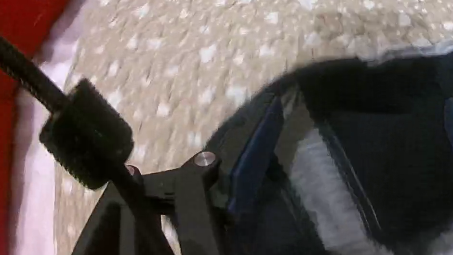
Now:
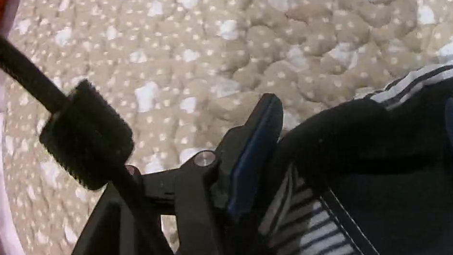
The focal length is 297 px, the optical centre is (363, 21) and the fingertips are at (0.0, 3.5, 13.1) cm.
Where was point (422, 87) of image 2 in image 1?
[391, 58]
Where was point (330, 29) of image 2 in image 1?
[339, 24]
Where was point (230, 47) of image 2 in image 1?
[271, 28]
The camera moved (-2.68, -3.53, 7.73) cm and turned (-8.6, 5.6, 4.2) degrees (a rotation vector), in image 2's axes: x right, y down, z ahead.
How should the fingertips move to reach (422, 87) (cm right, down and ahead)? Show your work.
In image 1: (391, 58)
Lens distortion: small
Corrected for the turn = (391, 58) rotated by (8.6, -5.6, -4.2) degrees = (363, 12)
Shift in y = 12 - 87 = -75 px
Pixels from centre = 12 - 21 = -9 px
Depth = (focal length · move down - pixels from centre · move ahead) / shift = (297 · (-3.53) - (-9) · 7.73) / (-75) = (-1048.41 - (-69.57)) / (-75) = -978.84 / (-75) = 13.1 cm
Right of the camera = (x - centre x) · depth / focal length = (422 - 363) · 13.1 / 297 = 2.6 cm
Down from the camera = (y - centre y) · depth / focal length = (87 - 21) · 13.1 / 297 = 2.9 cm
From the fingertips = (right, down, depth) - fingertips = (2.6, 2.9, 13.1) - (0.0, 3.5, 13.1) = (2.6, -0.6, 0.0) cm
Is that point where the fingertips would close? maybe
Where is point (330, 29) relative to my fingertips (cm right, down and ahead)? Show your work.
In image 1: (339, 24)
Lens distortion: small
Corrected for the turn = (339, 24) rotated by (8.6, -5.6, -4.2) degrees = (308, -18)
Shift in y = -18 - 29 = -47 px
Pixels from centre = -18 - 21 = -39 px
Depth = (focal length · move down - pixels from centre · move ahead) / shift = (297 · (-3.53) - (-39) · 7.73) / (-47) = (-1048.41 - (-301.47)) / (-47) = -746.94 / (-47) = 15.9 cm
Right of the camera = (x - centre x) · depth / focal length = (330 - 363) · 15.9 / 297 = -1.8 cm
Down from the camera = (y - centre y) · depth / focal length = (29 - 21) · 15.9 / 297 = 0.4 cm
From the fingertips = (right, down, depth) - fingertips = (-1.8, 0.4, 15.9) - (0.0, 3.5, 13.1) = (-1.8, -3.1, 2.8) cm
Is that point where the fingertips would close? no
